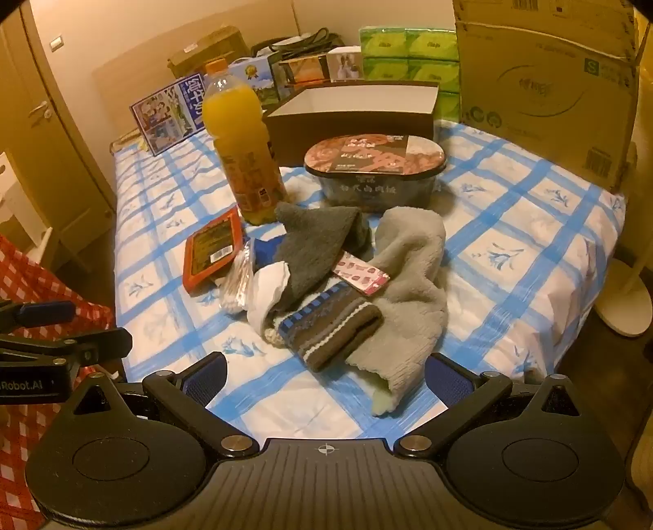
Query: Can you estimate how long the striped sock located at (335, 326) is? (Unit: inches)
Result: About 3.6 in
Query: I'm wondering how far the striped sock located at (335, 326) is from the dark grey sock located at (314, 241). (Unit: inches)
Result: About 4.3 in
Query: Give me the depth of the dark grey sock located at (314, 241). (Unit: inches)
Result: About 14.1 in
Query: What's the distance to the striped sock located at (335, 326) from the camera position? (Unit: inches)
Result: About 11.8 in
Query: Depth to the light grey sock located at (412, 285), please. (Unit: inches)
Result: About 11.7 in
